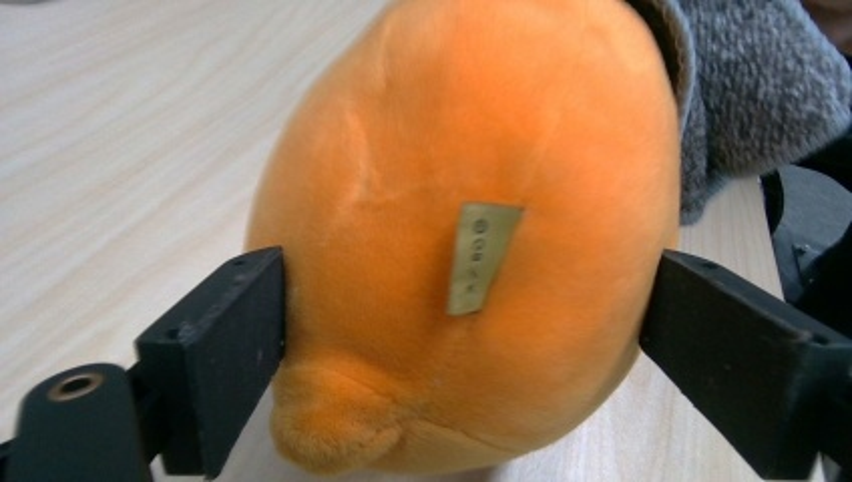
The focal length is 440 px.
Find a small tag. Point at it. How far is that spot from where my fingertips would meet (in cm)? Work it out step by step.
Where the fingertips would meet: pixel (463, 270), depth ≈ 11.4 cm
Small tag: pixel (479, 260), depth ≈ 7.5 cm
Forward = object depth − fingertip depth = 7.5 − 11.4 = -3.9 cm
Right of the fingertips ≈ 0.0 cm
Down from the fingertips ≈ -0.4 cm
Distance = √(forward² + right² + down²) = √((-3.9)² + 0.0² + (-0.4)²) = 3.9 cm
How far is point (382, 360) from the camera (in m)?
0.083
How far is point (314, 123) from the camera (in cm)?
8.6
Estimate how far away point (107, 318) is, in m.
0.160
